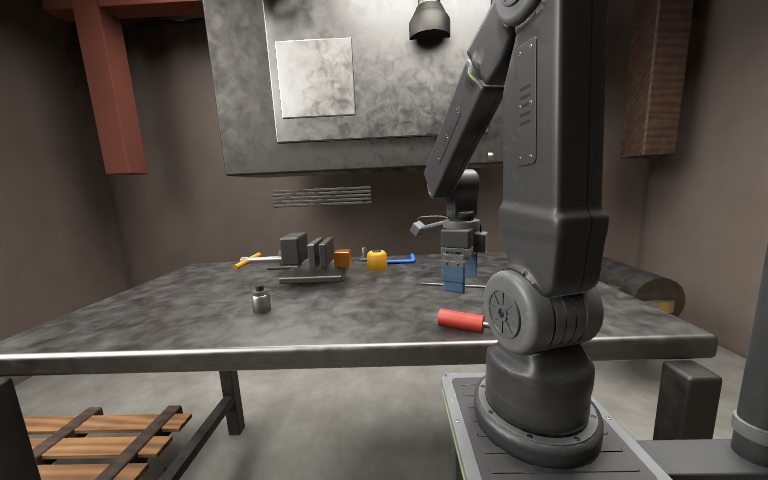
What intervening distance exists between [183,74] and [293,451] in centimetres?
291.1

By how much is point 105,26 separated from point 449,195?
2882 millimetres

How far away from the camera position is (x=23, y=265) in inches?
81.53

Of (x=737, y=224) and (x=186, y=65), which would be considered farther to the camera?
(x=186, y=65)

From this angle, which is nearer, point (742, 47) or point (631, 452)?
point (631, 452)

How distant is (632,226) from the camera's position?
2.69 meters

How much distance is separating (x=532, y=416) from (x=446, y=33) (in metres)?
1.80

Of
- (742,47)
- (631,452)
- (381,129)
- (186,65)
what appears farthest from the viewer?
(186,65)

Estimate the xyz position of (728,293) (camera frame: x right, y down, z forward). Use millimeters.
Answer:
(2286, 355, 2026)

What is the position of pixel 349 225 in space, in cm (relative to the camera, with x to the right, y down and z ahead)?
(-31.1, -13.1, 275.1)

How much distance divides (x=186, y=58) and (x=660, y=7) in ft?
11.20

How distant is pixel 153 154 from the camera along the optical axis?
2679 mm

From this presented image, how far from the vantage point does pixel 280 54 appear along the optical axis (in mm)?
1665

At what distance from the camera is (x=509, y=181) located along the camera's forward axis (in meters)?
0.33

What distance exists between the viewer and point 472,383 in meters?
0.43

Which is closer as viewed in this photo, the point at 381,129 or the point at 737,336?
the point at 381,129

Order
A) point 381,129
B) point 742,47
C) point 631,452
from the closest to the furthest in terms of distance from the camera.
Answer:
1. point 631,452
2. point 381,129
3. point 742,47

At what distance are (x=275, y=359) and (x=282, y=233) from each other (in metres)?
2.31

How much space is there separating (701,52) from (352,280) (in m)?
2.97

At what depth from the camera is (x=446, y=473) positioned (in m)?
1.27

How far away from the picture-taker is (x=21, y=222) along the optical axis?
206.9 cm

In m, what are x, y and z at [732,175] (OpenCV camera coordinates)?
(2.255, -0.417, 1.975)

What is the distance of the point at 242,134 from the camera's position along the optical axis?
70.07 inches
